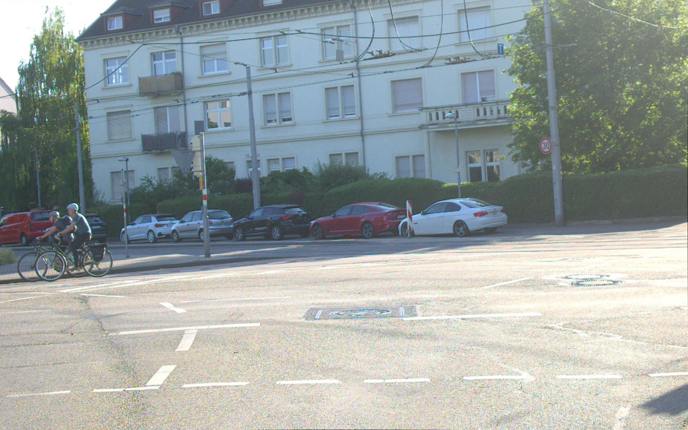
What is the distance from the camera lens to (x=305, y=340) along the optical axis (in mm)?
12016

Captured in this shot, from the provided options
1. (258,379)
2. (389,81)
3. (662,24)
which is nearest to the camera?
(258,379)

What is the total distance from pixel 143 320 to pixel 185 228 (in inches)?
1745

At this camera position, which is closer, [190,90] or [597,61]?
[597,61]

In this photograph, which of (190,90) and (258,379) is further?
(190,90)

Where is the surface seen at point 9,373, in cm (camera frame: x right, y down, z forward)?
(-291, 142, 1077)

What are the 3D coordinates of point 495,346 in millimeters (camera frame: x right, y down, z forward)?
(1394, 1223, 11106)

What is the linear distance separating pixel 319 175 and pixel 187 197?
8.45 meters

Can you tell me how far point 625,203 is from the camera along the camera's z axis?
4347 centimetres

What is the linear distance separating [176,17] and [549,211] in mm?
39380

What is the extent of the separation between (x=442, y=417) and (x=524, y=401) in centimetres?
85

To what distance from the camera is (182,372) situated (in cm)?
1022

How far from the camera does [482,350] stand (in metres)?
11.0

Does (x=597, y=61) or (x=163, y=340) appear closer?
(x=163, y=340)

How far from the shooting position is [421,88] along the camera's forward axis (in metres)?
70.4

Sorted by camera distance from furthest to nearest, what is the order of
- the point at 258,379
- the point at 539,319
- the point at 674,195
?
the point at 674,195 > the point at 539,319 > the point at 258,379

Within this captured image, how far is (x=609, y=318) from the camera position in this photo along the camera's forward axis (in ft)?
42.7

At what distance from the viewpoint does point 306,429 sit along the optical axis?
7805 millimetres

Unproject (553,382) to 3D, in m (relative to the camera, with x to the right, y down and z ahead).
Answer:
(1.59, 1.29, 9.24)

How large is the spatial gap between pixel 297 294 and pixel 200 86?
6186 cm

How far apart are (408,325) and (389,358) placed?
7.05ft

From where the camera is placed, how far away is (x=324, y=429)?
7.66 metres

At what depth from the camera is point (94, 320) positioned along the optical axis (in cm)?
1477
